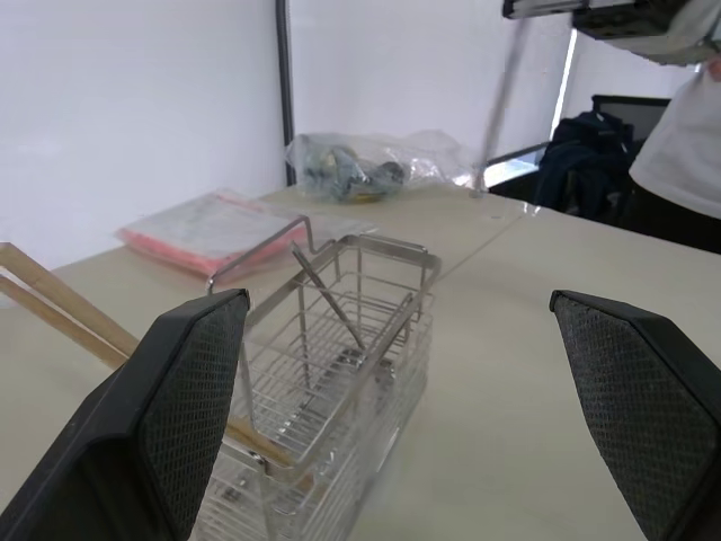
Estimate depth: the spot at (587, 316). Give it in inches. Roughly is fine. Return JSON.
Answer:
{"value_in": 3}
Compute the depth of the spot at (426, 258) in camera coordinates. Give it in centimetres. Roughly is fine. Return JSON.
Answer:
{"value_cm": 32}
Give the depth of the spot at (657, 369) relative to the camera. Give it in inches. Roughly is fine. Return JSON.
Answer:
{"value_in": 3}
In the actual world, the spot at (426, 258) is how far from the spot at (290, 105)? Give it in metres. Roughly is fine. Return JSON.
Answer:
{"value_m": 0.84}
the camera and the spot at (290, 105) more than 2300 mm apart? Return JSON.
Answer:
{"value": false}
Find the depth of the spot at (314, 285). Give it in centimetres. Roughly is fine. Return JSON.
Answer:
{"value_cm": 30}
